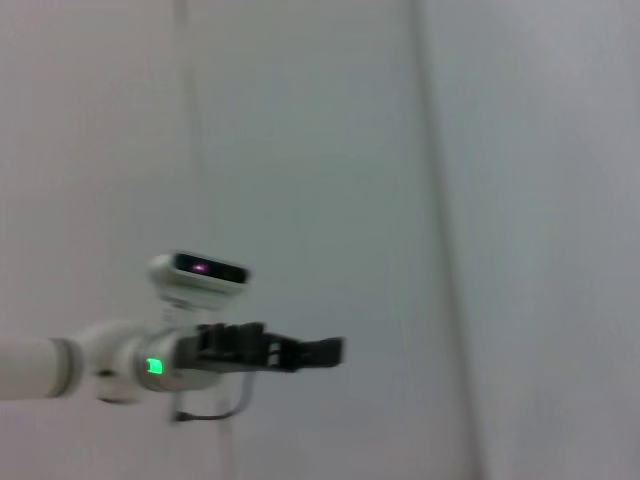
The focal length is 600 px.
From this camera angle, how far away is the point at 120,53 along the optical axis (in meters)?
0.835

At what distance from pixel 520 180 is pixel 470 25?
0.721ft

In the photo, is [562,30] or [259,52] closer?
[562,30]

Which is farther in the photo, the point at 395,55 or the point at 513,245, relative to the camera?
the point at 395,55

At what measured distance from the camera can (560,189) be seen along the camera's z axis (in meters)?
0.641

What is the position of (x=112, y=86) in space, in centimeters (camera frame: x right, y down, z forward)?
(-29.3, -21.2, 83.6)

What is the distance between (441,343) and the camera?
92.9 cm

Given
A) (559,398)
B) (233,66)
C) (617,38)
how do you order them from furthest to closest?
(233,66) > (559,398) > (617,38)

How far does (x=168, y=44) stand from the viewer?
2.779 feet

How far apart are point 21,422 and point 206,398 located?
233 millimetres

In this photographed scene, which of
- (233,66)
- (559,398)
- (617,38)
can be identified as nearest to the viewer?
(617,38)

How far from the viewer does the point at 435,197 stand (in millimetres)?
924

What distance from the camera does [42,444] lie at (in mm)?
786

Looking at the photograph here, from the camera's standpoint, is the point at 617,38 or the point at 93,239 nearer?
the point at 617,38

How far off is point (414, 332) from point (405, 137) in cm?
29.9

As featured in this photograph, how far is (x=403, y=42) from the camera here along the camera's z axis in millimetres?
929

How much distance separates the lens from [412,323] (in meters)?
0.923

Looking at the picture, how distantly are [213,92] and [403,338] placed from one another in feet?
1.498

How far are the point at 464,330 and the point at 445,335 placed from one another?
0.209ft

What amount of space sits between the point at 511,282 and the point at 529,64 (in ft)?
0.840

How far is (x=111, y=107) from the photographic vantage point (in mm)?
838

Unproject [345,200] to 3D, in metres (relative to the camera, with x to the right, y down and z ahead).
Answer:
(0.028, -0.062, 0.910)

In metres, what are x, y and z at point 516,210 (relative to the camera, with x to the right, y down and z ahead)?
(0.225, -0.037, 0.722)
